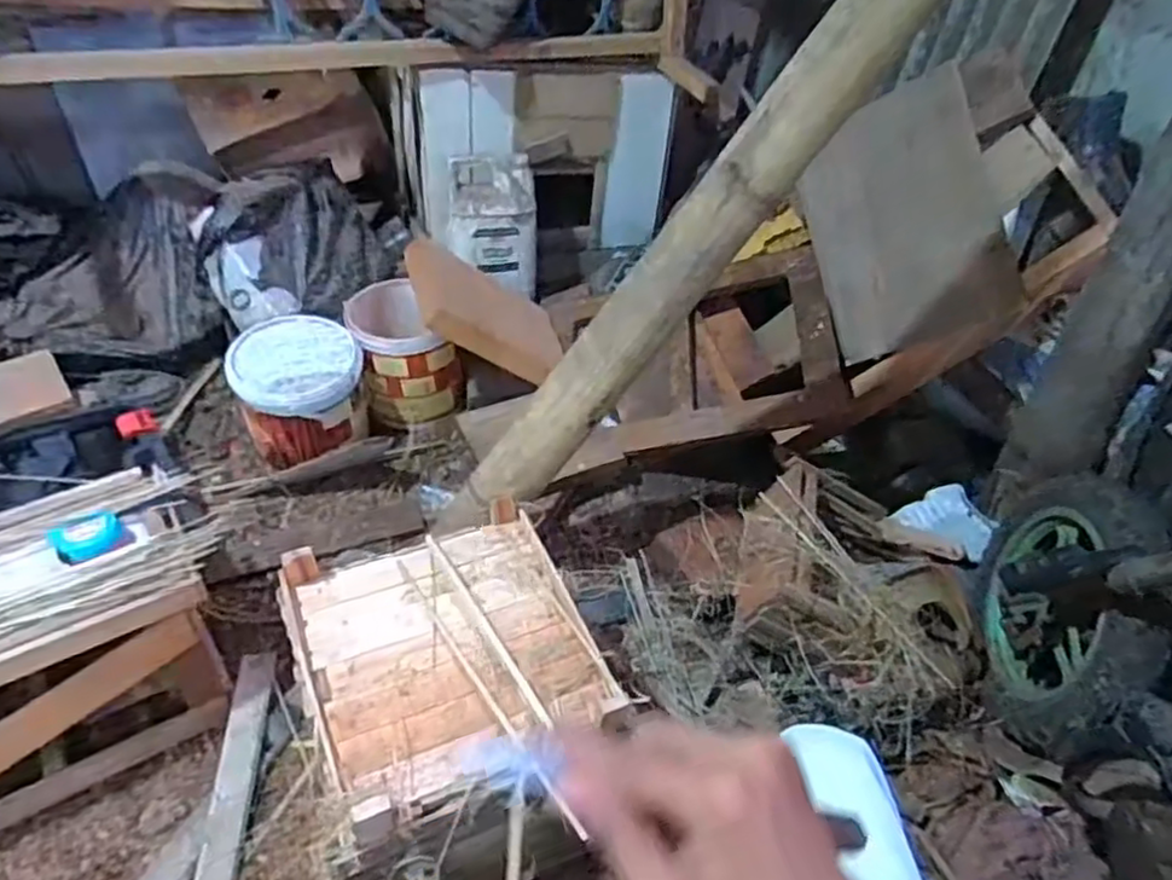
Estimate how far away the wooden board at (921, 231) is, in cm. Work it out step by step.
Opposite edges: (870, 102), (950, 333)
True size ≈ 39.6 cm
Size in the image = √((950 - 870)² + (333 - 102)²) = 244 px
Focal length ≈ 780 px
Depth = focal length × true size / size in the image = 780 × 39.6 / 244 = 126.6 cm
